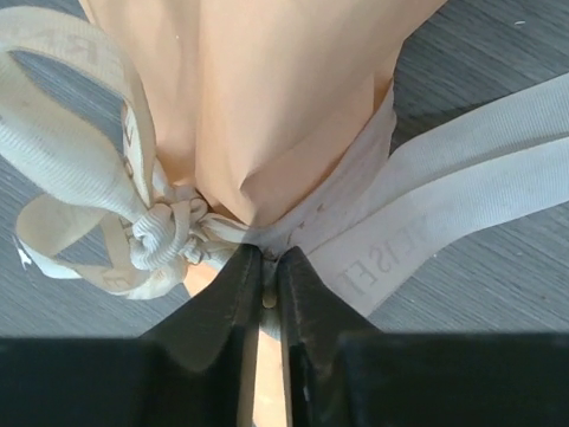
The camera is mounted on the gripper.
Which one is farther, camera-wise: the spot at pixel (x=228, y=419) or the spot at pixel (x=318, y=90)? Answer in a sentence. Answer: Of the pair the spot at pixel (x=228, y=419) and the spot at pixel (x=318, y=90), the one farther out is the spot at pixel (x=318, y=90).
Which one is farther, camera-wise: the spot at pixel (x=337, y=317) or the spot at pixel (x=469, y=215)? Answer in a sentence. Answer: Of the pair the spot at pixel (x=337, y=317) and the spot at pixel (x=469, y=215), the one farther out is the spot at pixel (x=469, y=215).
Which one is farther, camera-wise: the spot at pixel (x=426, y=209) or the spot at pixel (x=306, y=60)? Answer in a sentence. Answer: Of the pair the spot at pixel (x=426, y=209) and the spot at pixel (x=306, y=60), the one farther out is the spot at pixel (x=426, y=209).
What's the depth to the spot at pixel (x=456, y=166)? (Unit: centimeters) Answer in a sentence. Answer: The spot at pixel (x=456, y=166) sits 19.6 cm from the camera.
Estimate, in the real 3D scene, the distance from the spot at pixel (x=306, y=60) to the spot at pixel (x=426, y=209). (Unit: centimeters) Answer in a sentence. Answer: The 3D distance between the spot at pixel (x=306, y=60) and the spot at pixel (x=426, y=209) comes to 11.4 cm.
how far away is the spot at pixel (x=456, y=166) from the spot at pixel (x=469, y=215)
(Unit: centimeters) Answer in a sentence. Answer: In the real scene, the spot at pixel (x=469, y=215) and the spot at pixel (x=456, y=166) are separated by 2.1 cm, point to point.
